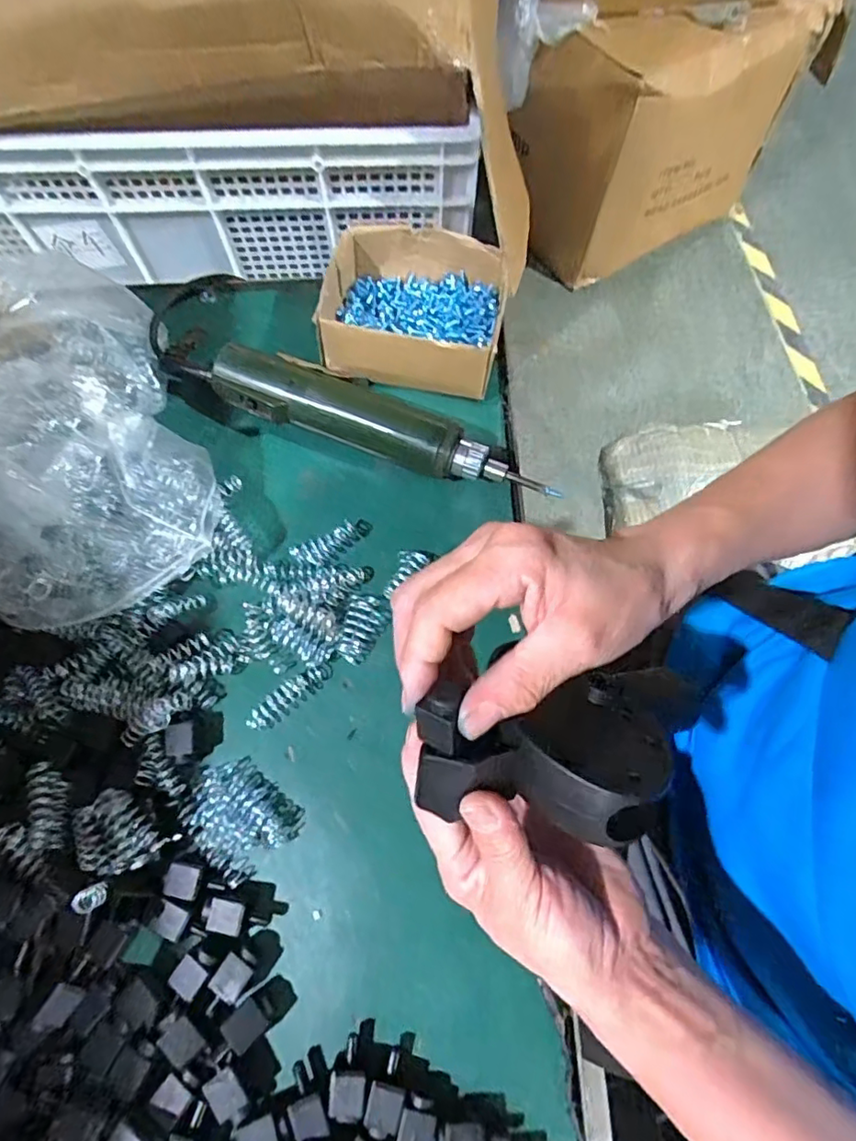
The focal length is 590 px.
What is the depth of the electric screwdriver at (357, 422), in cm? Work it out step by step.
Opposite edges: (174, 391), (550, 489)
Physical size across the line of sight ~ 27.9 cm
Apparent size = sqrt((550 - 174)**2 + (489 - 391)**2) = 389 px
Distance from the camera = focal length * physical size / apparent size = 590 * 27.9 / 389 = 42.3 cm
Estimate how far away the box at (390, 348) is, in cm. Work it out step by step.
Opposite edges: (314, 312), (504, 312)
Physical size across the line of sight ~ 14.2 cm
Apparent size = 504 - 314 = 190 px
Distance from the camera = focal length * physical size / apparent size = 590 * 14.2 / 190 = 44.1 cm
